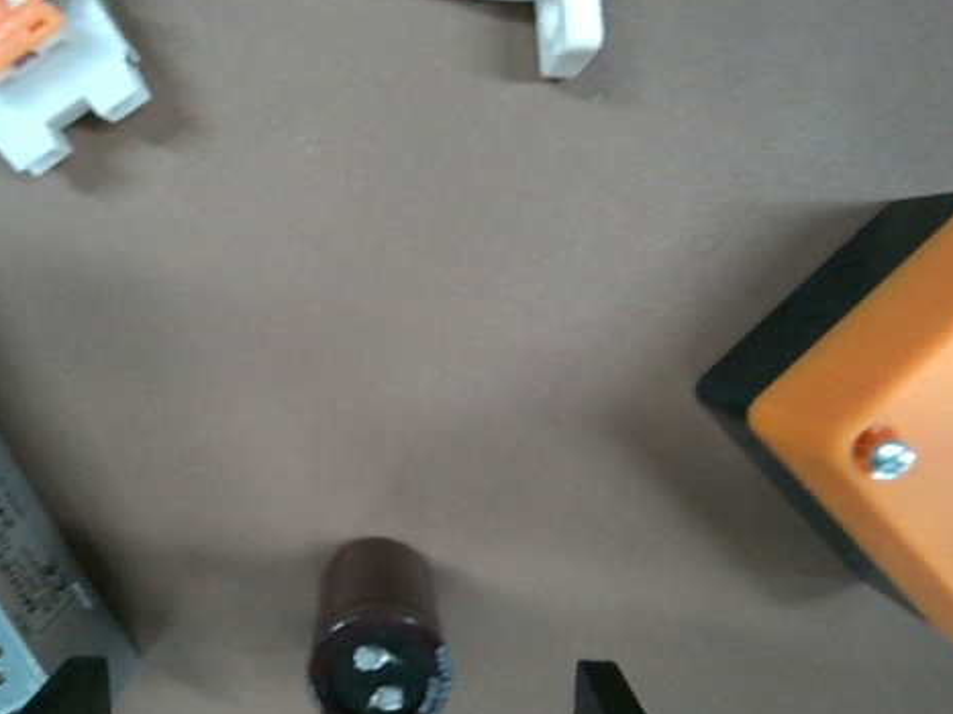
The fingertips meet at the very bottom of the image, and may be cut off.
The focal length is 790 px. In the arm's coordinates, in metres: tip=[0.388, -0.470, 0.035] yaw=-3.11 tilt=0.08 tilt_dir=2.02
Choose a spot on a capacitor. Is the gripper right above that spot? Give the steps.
Capacitor: at (384, 639)
Where the gripper would land: (342, 705)
Offset right in the image ≈ 0.009 m
Offset up in the image ≈ 0.015 m
Image right, in the arm's axes = (cos(yaw), sin(yaw)) = (cos(-3.11), sin(-3.11)) = (-1.000, -0.032)
Image up, in the arm's axes = (-sin(yaw), cos(yaw)) = (0.032, -1.000)
Move = offset right × image right + offset up × image up = 0.009 × (-1.000, -0.032) + 0.015 × (0.032, -1.000) = (-0.009, -0.015) m
New position = tip + move = (0.388, -0.470) + (-0.009, -0.015) = (0.379, -0.485) m
Distance to move = √((-0.009)² + (-0.015)²) = 0.017 m
Lined up (within 0.02 m)? 0.017 < 0.02, so yes
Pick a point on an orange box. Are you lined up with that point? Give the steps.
Orange box: at (909, 437)
Where the gripper would land: (342, 705)
Offset right in the image ≈ 0.101 m
Offset up in the image ≈ 0.059 m
Image right, in the arm's axes = (cos(yaw), sin(yaw)) = (cos(-3.11), sin(-3.11)) = (-1.000, -0.032)
Image up, in the arm's axes = (-sin(yaw), cos(yaw)) = (0.032, -1.000)
Move = offset right × image right + offset up × image up = 0.101 × (-1.000, -0.032) + 0.059 × (0.032, -1.000) = (-0.099, -0.062) m
New position = tip + move = (0.388, -0.470) + (-0.099, -0.062) = (0.289, -0.532) m
Distance to move = √((-0.099)² + (-0.062)²) = 0.117 m
Lined up (within 0.02 m)? 0.117 ≥ 0.02, so no
